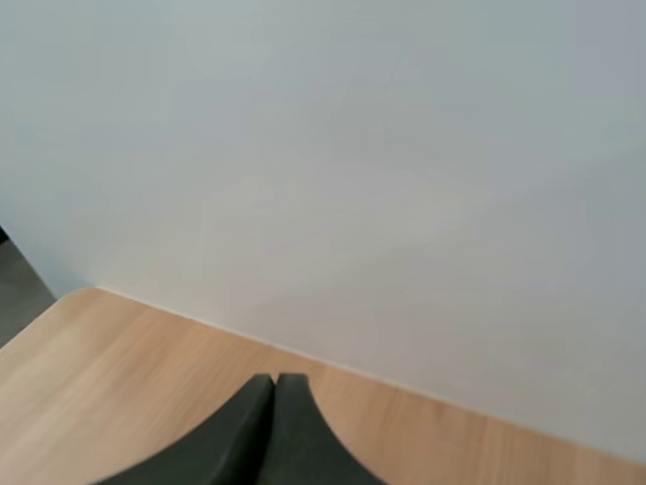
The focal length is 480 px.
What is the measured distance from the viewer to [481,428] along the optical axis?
1.521 ft

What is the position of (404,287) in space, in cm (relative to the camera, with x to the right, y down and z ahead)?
(7.2, 4.0, 42.1)

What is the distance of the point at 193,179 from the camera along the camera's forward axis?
456 millimetres

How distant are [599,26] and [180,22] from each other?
270 mm

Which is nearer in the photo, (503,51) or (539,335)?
(503,51)

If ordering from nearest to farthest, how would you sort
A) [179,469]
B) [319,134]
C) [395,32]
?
[179,469] → [395,32] → [319,134]

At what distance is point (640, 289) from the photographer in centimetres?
31.9

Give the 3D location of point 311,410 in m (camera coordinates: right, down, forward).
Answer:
(-0.002, 0.035, 0.097)

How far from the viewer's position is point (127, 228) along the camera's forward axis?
566 millimetres

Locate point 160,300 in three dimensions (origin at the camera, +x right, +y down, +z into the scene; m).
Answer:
(-0.221, 0.080, 0.649)

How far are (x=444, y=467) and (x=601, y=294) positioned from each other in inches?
8.67

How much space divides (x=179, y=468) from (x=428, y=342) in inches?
16.10

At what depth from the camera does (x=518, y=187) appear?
315 mm

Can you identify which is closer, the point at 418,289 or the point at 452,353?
the point at 418,289

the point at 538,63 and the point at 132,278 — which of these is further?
the point at 132,278

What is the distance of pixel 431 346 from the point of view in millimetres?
455

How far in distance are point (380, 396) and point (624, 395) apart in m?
0.230

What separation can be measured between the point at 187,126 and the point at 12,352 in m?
0.448

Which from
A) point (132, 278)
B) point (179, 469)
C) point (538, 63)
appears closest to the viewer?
point (179, 469)

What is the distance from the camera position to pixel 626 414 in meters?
0.393

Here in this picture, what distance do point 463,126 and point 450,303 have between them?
16.5cm

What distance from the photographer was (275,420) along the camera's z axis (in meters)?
0.094

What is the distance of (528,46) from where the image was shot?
26.2 centimetres
